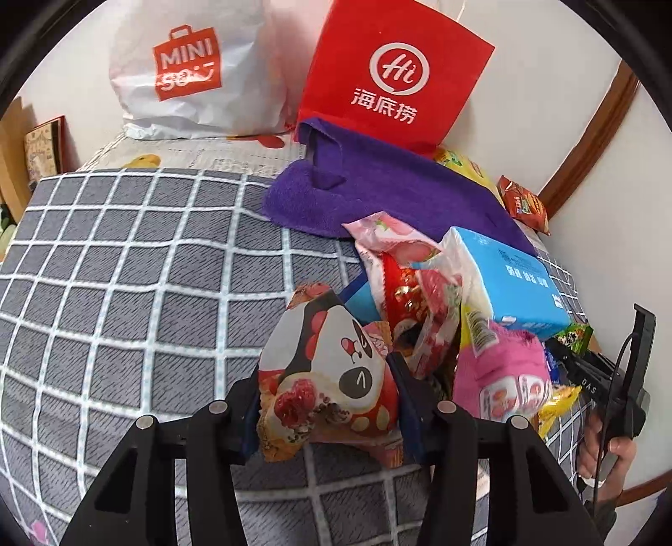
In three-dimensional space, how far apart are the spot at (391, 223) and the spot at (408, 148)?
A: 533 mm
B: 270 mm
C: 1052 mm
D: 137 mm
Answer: B
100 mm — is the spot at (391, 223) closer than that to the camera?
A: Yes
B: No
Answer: B
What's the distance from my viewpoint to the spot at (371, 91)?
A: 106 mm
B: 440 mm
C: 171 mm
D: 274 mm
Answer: D
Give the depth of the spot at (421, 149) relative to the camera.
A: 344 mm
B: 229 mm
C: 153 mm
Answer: A
